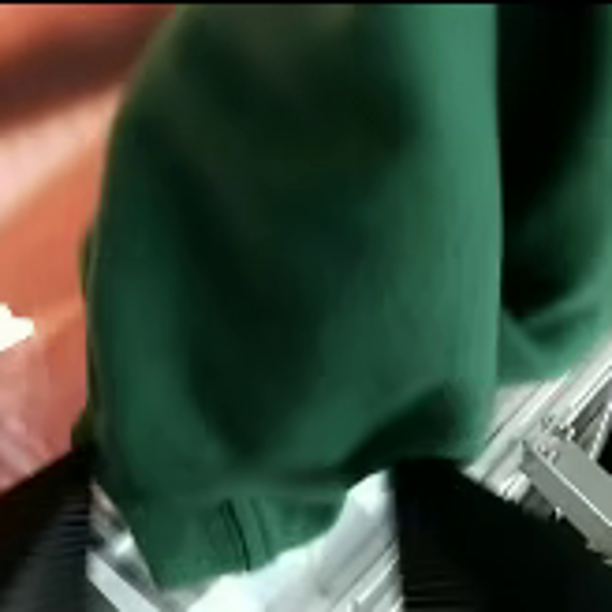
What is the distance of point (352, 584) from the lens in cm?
37.6

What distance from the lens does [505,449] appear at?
0.453m

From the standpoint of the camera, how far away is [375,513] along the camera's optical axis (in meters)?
0.355

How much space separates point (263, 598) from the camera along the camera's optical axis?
0.304 m

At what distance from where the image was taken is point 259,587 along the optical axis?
298 mm

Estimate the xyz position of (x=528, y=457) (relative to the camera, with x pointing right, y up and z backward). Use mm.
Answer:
(109, -74, -448)

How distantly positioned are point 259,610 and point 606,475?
0.713 feet

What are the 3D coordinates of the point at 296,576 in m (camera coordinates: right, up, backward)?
(-0.003, -0.098, -0.322)

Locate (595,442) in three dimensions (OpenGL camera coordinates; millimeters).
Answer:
(181, -86, -575)

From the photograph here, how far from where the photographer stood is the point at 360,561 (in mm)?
372

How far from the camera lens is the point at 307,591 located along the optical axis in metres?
0.338

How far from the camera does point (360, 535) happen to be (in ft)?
1.166

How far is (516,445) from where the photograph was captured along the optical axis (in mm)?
455
